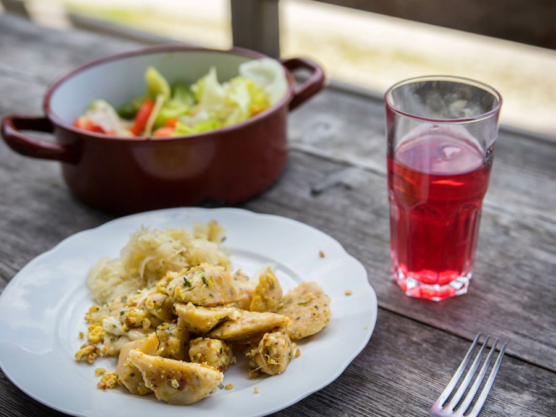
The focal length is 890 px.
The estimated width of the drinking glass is 6.8 centimetres.
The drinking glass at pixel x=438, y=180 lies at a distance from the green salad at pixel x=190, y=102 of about 33.6 centimetres.
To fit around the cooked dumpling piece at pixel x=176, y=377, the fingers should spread 2.6 centimetres.
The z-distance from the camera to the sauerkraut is 61.4 centimetres.
